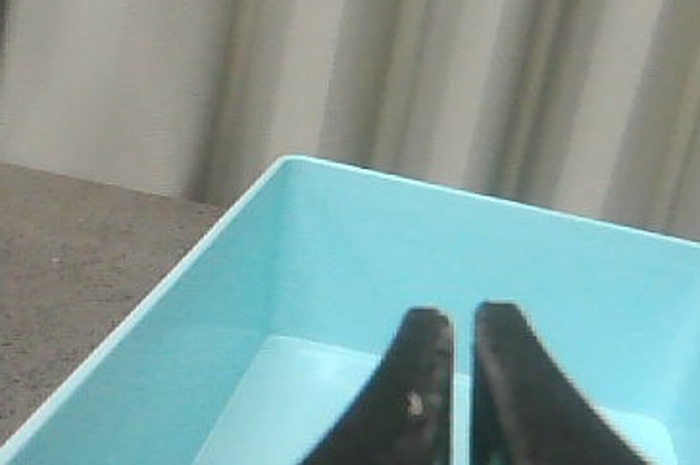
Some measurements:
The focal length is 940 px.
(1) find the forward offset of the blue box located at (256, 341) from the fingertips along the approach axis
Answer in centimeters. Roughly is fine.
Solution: 32 centimeters.
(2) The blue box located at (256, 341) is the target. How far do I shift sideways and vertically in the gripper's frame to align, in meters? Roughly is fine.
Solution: Left 0.10 meters and down 0.19 meters.
